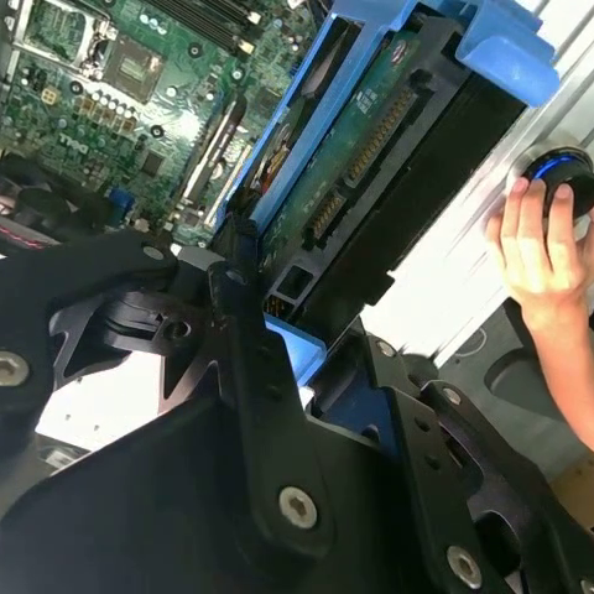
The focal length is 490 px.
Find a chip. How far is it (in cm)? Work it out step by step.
Position in the image: (133, 71)
Edge pixels: (110, 57), (157, 80)
Size in the image = sqrt((157 - 110)^2 + (80 - 57)^2) = 52 px
Actual size: about 4.0 cm
Distance from the camera = focal length * actual size / size in the image = 490 * 4.0 / 52 = 37.7 cm
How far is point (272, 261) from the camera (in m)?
0.131
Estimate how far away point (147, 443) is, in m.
0.071
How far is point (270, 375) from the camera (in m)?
0.085
